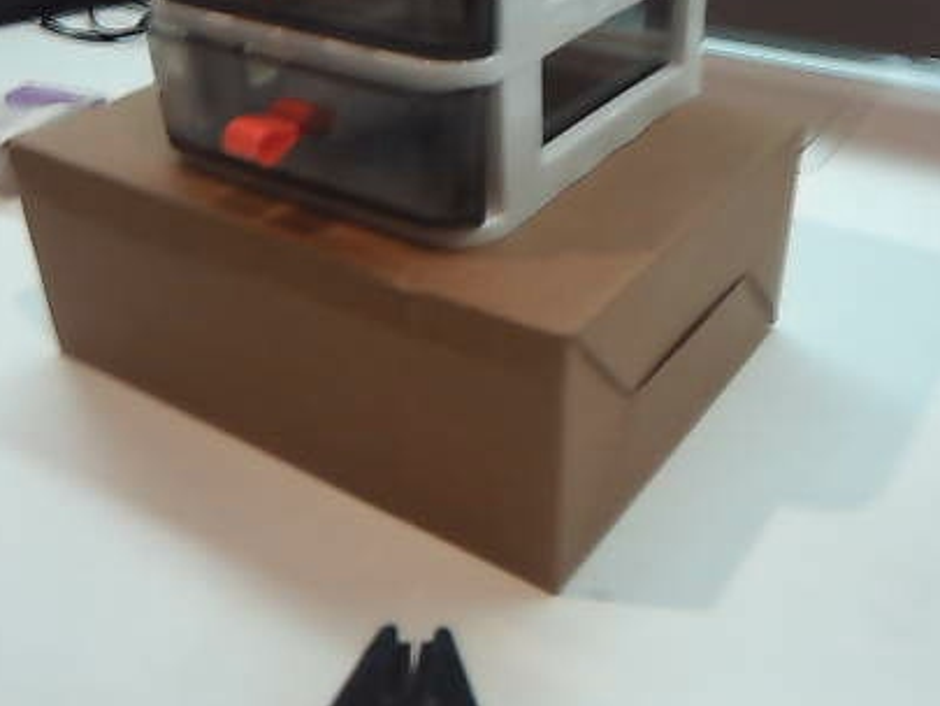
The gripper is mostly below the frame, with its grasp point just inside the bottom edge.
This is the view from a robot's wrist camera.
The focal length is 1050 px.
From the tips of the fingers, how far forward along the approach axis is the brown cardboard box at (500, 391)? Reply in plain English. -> Looks like 159 mm.
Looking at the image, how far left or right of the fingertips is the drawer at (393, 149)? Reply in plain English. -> 30 mm left or so.
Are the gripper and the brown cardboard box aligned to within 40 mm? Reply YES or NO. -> NO
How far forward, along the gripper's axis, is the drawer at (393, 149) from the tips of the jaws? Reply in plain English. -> Still 206 mm.
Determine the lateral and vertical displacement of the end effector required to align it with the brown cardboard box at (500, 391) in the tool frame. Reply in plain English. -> Shift 1 mm right and 94 mm down.
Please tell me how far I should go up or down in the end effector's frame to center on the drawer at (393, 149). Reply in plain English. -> It's 46 mm down.
